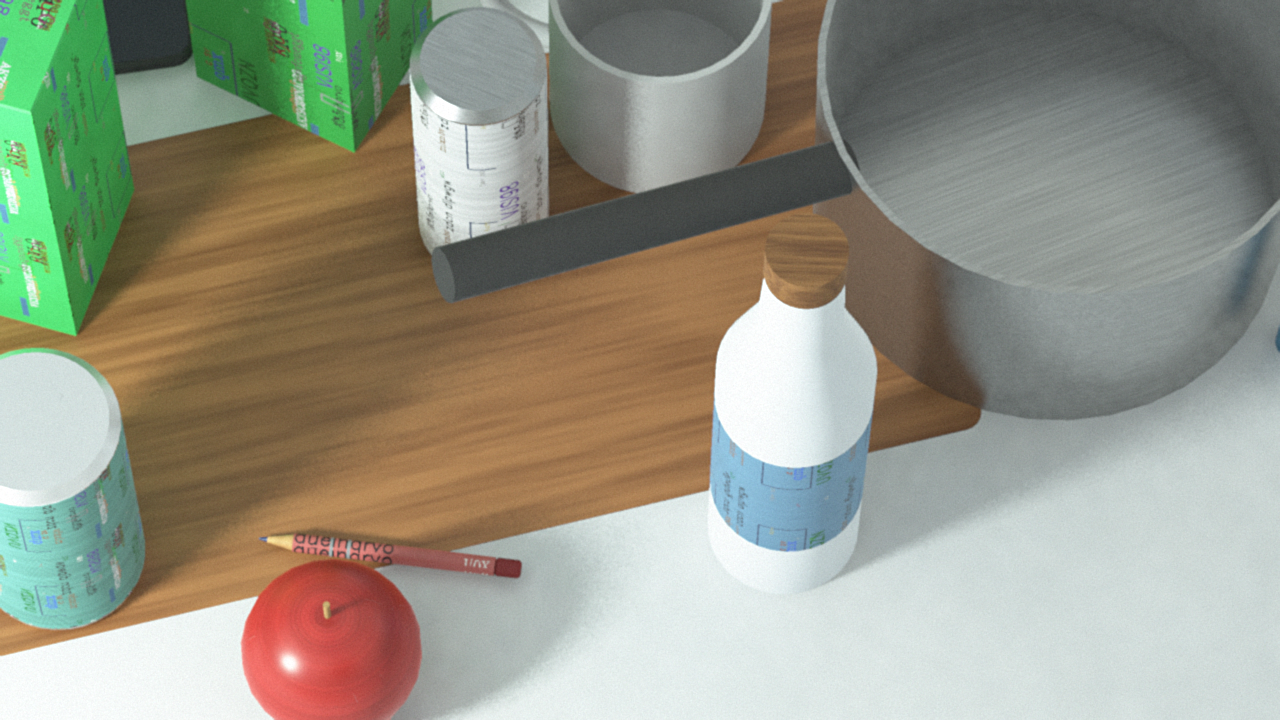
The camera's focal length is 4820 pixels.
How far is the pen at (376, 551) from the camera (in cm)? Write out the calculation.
Real span ≈ 10.5 cm
Edge pixels: (259, 538), (521, 569)
Span in the image = √((521 - 259)² + (569 - 538)²) = 264 px
Distance = focal length × real span / span in the image = 4820 × 10.5 / 264 = 191.7 cm
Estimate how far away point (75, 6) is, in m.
1.817
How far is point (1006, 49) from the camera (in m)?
2.018
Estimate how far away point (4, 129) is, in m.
1.813
